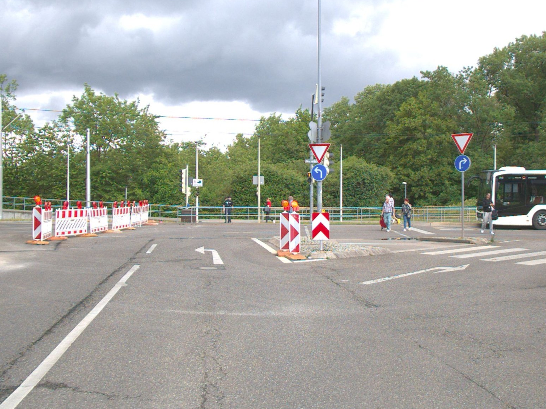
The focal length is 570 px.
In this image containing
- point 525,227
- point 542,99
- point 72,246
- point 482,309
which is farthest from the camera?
point 542,99

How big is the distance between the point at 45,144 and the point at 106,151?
5.85 m

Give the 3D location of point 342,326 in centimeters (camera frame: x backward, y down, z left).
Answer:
(-727, 147, -88)

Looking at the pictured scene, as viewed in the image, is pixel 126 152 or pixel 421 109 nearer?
pixel 126 152

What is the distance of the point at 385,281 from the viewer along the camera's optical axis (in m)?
11.5

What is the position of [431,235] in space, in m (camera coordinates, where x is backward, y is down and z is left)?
(-24.72, 1.27, -6.85)

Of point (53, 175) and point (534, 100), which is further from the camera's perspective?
point (534, 100)

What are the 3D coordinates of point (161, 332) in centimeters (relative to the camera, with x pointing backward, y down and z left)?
(-676, 143, 131)

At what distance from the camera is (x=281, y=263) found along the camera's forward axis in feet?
47.9

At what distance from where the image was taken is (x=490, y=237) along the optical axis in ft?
76.4

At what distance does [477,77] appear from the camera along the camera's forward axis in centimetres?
7035

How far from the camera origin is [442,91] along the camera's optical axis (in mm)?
73266

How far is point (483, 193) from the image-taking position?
25.4 meters

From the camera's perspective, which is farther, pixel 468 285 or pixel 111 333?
pixel 468 285

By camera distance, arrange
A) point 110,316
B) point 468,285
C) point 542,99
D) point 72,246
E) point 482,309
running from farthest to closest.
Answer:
point 542,99 → point 72,246 → point 468,285 → point 482,309 → point 110,316

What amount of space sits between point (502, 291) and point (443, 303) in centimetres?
195

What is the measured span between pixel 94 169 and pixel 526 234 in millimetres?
36346

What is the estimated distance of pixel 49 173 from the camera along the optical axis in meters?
49.4

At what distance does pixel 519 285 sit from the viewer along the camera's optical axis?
1100 cm

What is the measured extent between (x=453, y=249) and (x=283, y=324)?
1216 centimetres

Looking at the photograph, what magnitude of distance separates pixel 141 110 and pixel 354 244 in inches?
1346

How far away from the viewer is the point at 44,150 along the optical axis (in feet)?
165

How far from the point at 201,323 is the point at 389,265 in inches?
312
